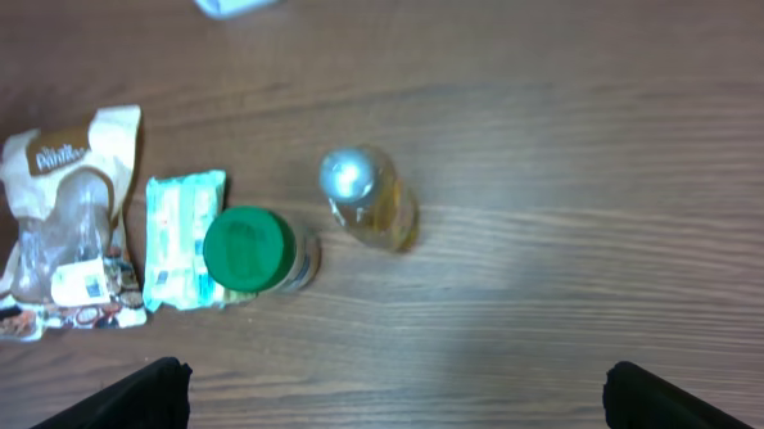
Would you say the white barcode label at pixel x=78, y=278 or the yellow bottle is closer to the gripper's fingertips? The yellow bottle.
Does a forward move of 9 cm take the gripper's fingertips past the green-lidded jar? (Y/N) N.
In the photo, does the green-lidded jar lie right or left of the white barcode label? Right.
